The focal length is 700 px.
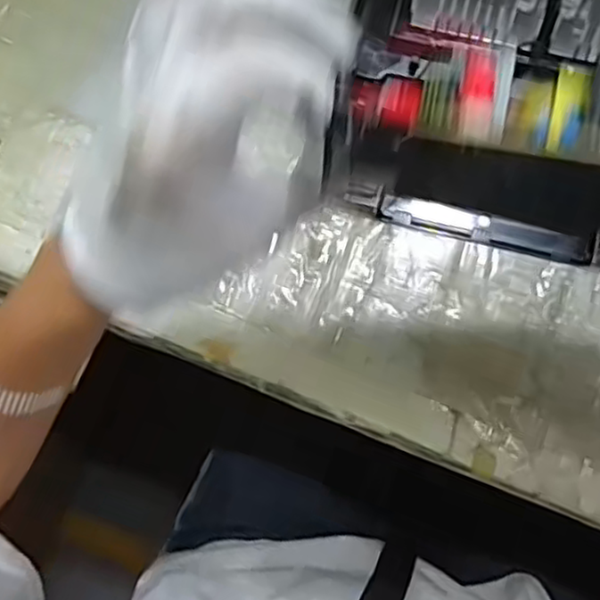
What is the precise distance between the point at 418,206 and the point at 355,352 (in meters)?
0.101

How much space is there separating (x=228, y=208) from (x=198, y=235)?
0.014 metres

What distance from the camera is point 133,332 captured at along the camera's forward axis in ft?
1.432

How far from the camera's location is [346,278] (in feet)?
1.421

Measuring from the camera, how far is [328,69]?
22.5cm

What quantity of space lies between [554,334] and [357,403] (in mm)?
124

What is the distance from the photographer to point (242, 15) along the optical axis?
0.209 metres

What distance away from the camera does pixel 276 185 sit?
23.8cm

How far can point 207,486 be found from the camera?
641mm

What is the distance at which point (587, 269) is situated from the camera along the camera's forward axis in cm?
42.4

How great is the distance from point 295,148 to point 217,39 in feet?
0.143

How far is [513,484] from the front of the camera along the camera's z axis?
40.5 centimetres

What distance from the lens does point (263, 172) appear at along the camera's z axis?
0.766 feet

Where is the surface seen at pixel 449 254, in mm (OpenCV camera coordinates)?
(94, -30, 432)

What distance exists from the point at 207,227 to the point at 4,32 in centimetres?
34.5

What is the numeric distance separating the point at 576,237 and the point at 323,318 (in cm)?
16.2

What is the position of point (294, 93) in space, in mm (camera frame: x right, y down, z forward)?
(-1, -68, 223)

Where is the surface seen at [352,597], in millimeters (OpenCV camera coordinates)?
(35, 190, 474)
